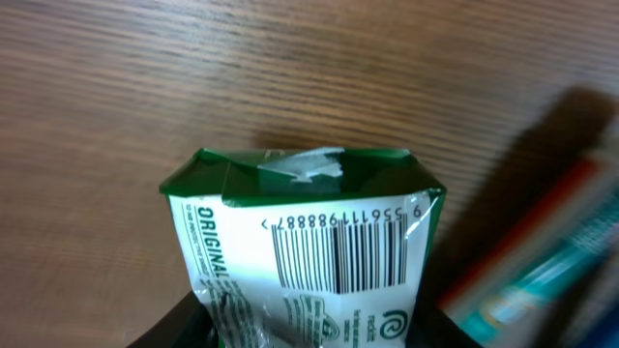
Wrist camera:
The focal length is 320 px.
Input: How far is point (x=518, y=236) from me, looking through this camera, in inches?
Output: 4 in from the camera.
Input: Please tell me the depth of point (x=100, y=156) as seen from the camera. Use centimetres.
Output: I'd say 11 cm.
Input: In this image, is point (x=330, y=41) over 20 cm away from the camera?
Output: No.
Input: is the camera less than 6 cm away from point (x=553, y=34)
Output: No.
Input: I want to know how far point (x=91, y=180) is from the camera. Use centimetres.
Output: Estimated at 12 cm.
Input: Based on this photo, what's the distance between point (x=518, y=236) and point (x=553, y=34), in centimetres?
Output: Roughly 6 cm in a straight line.
